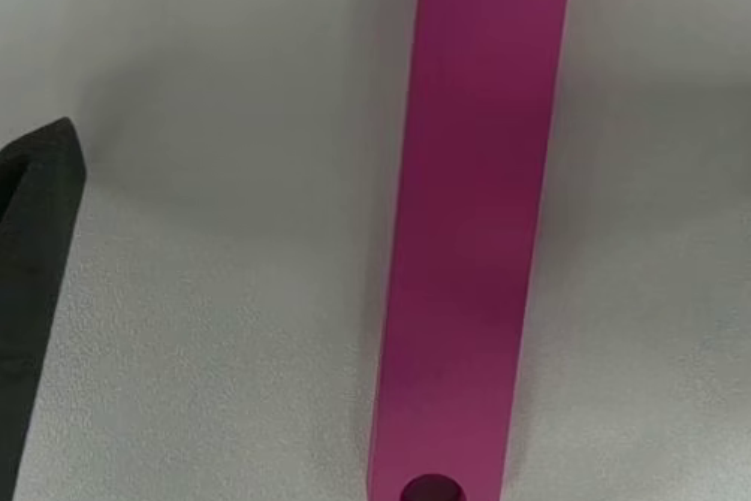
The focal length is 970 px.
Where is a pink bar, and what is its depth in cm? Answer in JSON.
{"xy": [449, 410], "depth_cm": 12.7}
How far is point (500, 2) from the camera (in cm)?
11.6
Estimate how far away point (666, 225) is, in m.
0.129
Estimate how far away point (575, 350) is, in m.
0.133
